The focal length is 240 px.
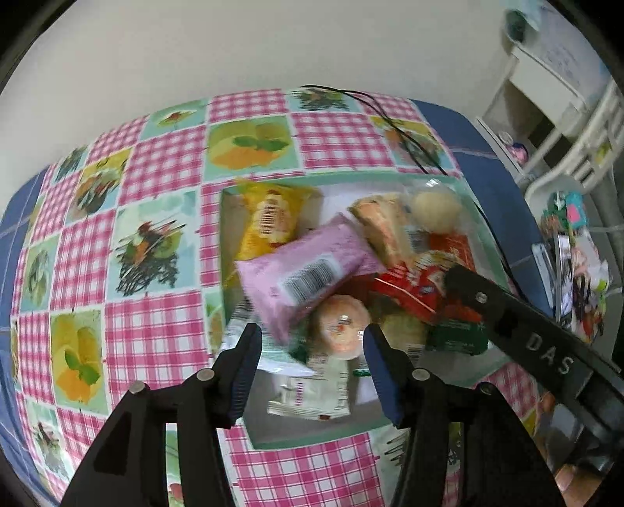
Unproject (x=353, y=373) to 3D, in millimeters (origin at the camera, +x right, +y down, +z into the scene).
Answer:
(36, 88, 185)

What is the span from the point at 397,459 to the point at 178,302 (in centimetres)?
25.4

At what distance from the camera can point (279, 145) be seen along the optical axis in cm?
27.5

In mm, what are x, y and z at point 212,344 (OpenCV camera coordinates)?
(-86, 67, 189)

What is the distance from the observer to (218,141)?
270 mm

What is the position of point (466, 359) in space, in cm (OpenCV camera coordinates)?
(16.4, 9.7, 20.0)

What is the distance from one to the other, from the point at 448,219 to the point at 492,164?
303mm

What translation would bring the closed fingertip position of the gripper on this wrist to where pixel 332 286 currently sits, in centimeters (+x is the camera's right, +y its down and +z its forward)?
(1.4, -2.3, 2.4)

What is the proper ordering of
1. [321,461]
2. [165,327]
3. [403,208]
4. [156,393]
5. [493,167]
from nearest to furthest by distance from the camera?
[156,393]
[321,461]
[165,327]
[403,208]
[493,167]

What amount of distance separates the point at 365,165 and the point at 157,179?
266 mm

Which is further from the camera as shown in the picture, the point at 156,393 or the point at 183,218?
the point at 183,218

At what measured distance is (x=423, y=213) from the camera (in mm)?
219

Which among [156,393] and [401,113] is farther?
[401,113]

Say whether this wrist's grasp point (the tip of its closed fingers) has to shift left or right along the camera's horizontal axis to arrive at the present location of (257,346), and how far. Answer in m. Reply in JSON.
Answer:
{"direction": "left", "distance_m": 0.025}

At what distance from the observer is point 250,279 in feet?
0.51

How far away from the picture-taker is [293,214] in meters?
0.20

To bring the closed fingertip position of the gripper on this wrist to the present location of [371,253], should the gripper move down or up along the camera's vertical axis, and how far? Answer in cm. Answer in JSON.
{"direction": "up", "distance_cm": 4.6}

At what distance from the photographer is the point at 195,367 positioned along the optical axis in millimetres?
180

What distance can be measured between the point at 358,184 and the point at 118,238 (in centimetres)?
28.5

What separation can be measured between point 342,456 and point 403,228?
21.1 cm

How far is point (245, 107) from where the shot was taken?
30.2 centimetres

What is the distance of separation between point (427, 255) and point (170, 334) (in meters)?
0.23

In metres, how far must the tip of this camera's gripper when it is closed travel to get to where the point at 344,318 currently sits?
0.04

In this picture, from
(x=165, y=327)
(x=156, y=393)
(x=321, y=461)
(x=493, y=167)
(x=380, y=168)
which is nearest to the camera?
(x=156, y=393)

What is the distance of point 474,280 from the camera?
0.11m

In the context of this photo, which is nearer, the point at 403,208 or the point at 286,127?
the point at 403,208

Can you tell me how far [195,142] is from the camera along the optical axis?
0.879 feet
